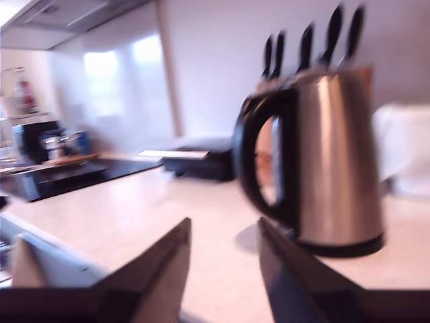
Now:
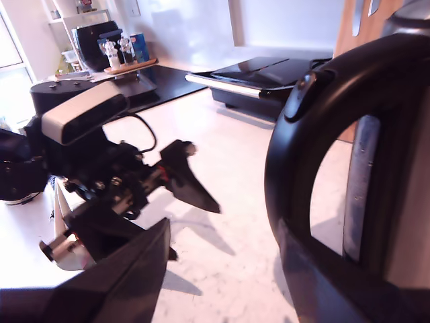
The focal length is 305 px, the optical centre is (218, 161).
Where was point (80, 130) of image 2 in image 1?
moved
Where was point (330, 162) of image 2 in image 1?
hidden
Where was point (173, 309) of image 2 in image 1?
hidden
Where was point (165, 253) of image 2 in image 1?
on the gripper
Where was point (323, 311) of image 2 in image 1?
on the gripper
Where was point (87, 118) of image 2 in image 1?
moved
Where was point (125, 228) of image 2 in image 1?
moved
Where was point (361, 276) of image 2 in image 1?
on the gripper
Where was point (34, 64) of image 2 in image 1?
out of view
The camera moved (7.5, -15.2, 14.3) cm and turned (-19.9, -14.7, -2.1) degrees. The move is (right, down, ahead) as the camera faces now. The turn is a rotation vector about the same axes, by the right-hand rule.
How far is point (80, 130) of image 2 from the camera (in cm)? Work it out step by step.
In image 1: it moved, so can't triangulate
Depth ≈ 24.6 cm
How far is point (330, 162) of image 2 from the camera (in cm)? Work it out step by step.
In image 1: hidden, so can't triangulate
Depth ≈ 52.1 cm
